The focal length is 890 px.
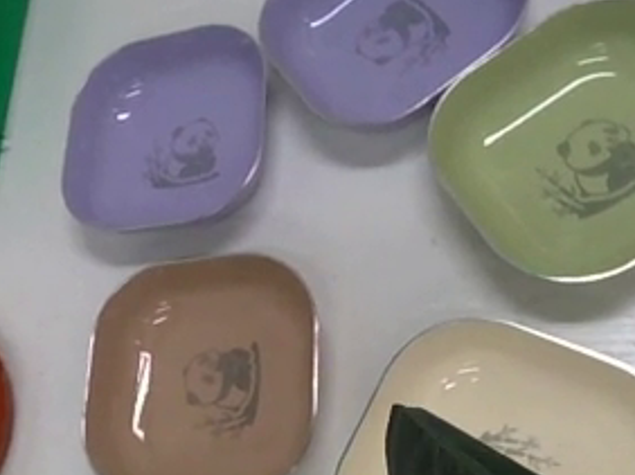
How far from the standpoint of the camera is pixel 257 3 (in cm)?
63.4

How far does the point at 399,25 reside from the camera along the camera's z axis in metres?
0.586

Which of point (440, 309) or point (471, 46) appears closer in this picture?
point (440, 309)

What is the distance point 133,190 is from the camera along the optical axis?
1.972ft

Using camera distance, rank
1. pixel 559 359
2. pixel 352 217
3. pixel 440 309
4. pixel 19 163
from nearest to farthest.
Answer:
pixel 559 359
pixel 440 309
pixel 352 217
pixel 19 163

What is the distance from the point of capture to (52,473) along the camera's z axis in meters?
0.534

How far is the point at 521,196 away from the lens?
1.682 feet

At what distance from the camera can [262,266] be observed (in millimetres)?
526

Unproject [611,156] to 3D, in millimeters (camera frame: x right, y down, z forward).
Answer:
(152, -41, 508)

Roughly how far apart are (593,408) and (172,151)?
31.1 centimetres

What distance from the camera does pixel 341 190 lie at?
0.553m

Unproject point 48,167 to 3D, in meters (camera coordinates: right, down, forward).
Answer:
(-0.197, -0.052, 0.637)

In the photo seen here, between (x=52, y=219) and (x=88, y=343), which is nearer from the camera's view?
(x=88, y=343)

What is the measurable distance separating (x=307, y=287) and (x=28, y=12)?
1.220 feet

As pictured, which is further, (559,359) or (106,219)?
(106,219)

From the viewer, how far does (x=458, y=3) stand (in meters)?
0.577

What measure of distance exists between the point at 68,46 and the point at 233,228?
22.8 centimetres

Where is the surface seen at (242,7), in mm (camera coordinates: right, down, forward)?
(-54, -160, 637)

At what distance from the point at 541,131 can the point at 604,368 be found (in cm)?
14.8

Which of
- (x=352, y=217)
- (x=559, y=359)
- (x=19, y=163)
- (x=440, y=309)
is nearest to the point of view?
(x=559, y=359)

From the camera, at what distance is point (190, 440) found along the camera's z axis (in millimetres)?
512

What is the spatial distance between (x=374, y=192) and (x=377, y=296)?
0.215ft
